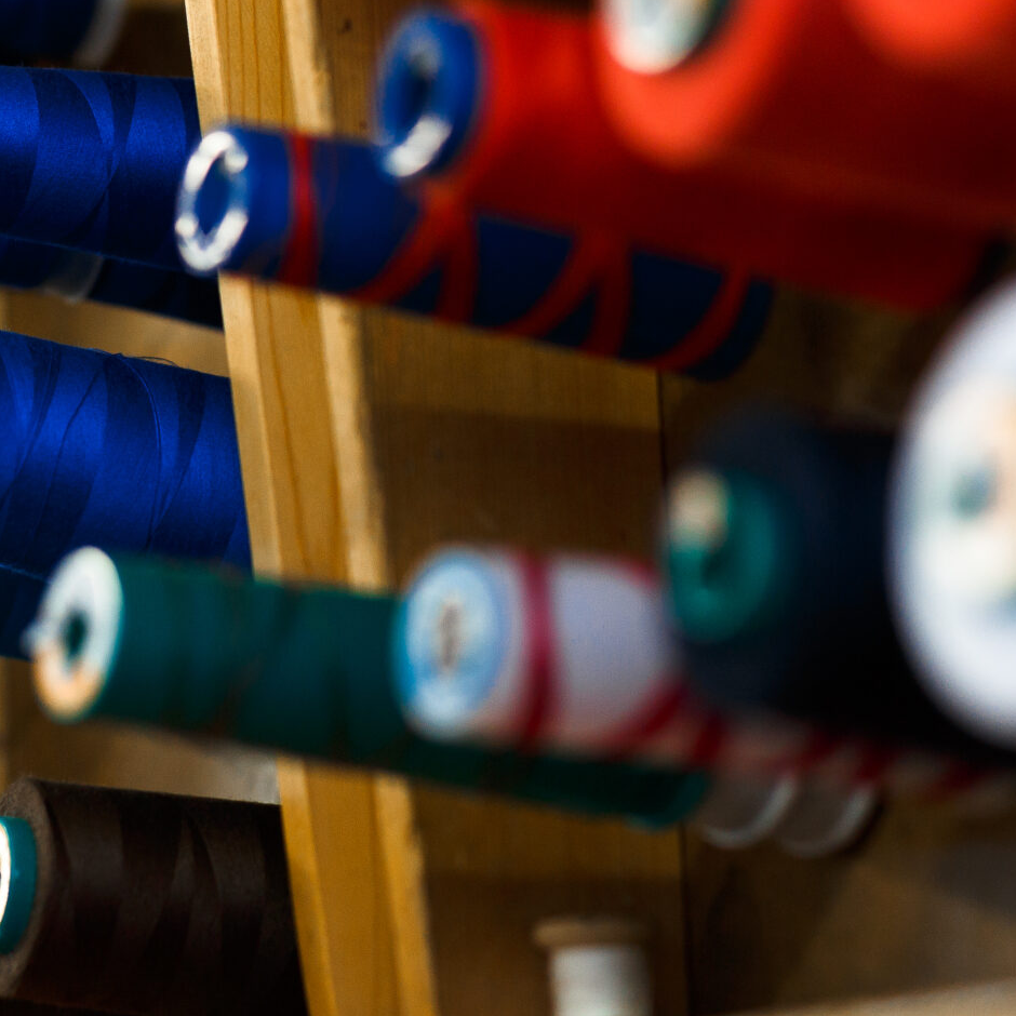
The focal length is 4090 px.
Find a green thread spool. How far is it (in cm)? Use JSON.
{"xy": [291, 681], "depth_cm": 69.0}
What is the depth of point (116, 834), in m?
0.815
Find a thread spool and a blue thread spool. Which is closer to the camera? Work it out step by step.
Thread spool: at (830, 95), depth ≈ 61.0 cm
Blue thread spool: at (451, 258), depth ≈ 72.9 cm
Compare the depths: 61.0 < 72.9
Closer: thread spool
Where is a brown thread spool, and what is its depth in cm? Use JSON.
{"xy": [141, 908], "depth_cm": 81.1}
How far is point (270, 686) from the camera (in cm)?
68.7
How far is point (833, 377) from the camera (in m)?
0.764
